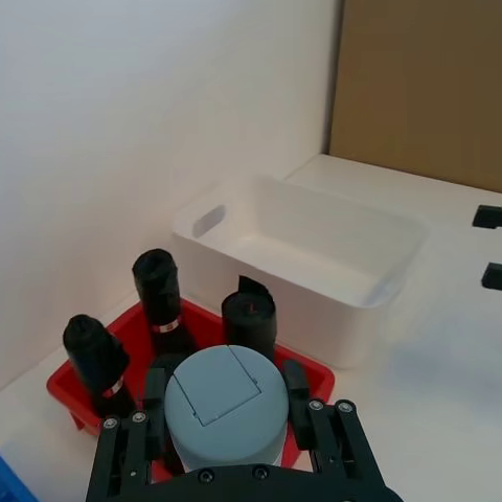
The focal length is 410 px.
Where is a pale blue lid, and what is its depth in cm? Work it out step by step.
Pixel: (226, 402)
Opposite edges: (165, 411), (288, 401)
Apparent size = sqrt((288 - 165)^2 + (411 - 401)^2) = 123 px
Actual size ≈ 5.0 cm
Depth = focal length * actual size / apparent size = 410 * 5.0 / 123 = 16.7 cm
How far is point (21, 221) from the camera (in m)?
0.45
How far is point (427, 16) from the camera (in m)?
0.73
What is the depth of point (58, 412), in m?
0.47
